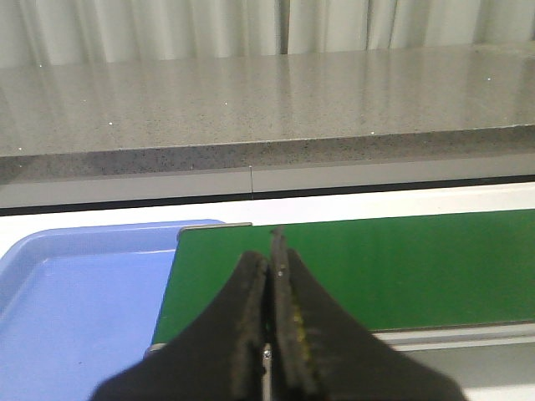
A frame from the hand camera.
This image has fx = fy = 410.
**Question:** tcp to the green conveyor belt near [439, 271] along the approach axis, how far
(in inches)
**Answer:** It's 8.4 in.

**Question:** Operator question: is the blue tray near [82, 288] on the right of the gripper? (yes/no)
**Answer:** no

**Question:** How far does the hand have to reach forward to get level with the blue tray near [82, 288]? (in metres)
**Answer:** Approximately 0.291 m.

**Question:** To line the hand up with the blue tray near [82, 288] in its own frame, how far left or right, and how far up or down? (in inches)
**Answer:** To line the gripper up with the blue tray near [82, 288] in its own frame, it should move 7.8 in to the left and 7.7 in down.

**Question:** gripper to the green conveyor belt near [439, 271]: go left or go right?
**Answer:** Right!

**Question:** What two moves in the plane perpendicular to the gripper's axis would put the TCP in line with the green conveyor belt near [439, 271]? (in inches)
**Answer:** The gripper should go 6.0 in to the right and 5.0 in down.

